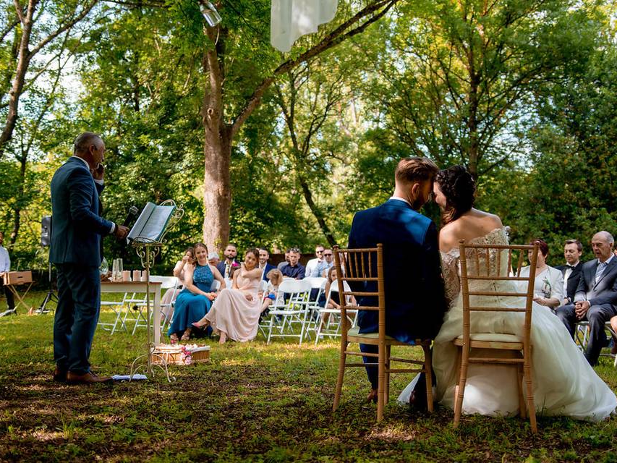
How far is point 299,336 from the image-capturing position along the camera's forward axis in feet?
32.4

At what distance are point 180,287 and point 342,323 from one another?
7462 millimetres

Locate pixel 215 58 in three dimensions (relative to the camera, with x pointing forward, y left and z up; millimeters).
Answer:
(13488, 1936, 3593)

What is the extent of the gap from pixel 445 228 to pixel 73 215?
2903mm

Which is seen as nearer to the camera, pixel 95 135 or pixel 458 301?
pixel 458 301

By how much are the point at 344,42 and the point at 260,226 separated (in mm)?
6766

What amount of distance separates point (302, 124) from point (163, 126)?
5428mm

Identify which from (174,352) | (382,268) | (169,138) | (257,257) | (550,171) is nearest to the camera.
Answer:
(382,268)

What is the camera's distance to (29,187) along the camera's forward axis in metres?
18.5

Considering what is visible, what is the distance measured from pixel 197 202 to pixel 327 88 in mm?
6113

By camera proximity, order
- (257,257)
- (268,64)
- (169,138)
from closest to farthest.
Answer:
(257,257) < (268,64) < (169,138)

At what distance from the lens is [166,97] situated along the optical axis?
20.2 metres

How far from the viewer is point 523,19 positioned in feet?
60.3

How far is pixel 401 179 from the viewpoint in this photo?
4.37m

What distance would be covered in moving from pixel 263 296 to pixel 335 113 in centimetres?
1507

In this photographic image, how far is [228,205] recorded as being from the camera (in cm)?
1468

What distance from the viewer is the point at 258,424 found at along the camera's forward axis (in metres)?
4.05

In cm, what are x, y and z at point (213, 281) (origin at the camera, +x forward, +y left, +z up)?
(1001, 146, -76)

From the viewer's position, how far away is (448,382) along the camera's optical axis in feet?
14.5

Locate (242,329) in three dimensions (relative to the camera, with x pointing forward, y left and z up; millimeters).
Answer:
(9228, 934, -1391)

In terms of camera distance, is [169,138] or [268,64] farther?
[169,138]

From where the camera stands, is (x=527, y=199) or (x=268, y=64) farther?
(x=527, y=199)

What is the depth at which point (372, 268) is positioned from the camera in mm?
4269
